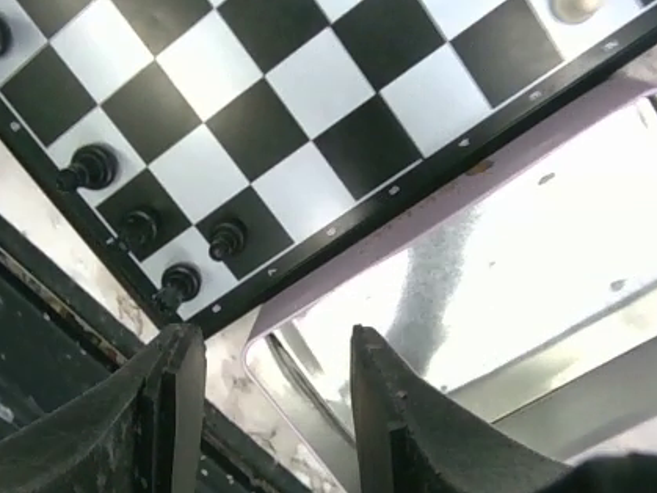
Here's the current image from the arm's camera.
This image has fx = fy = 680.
What distance separates the spot at (x=309, y=338) from the camera (millimetres)? A rough figure will do. Digits only. 317
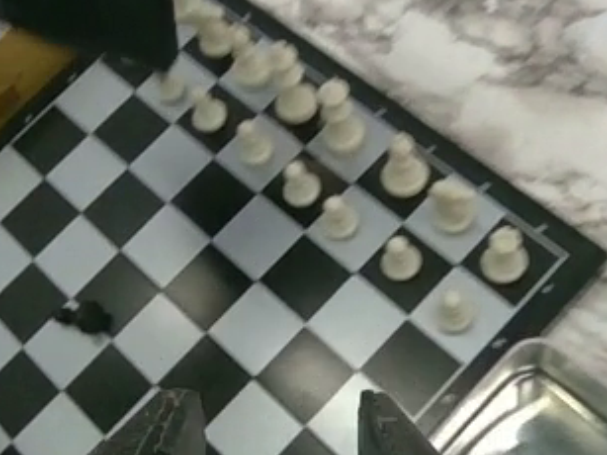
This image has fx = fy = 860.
What distance separates the spot at (x=552, y=264) from the camera (millimetres)? A rough figure will do. Digits only. 364
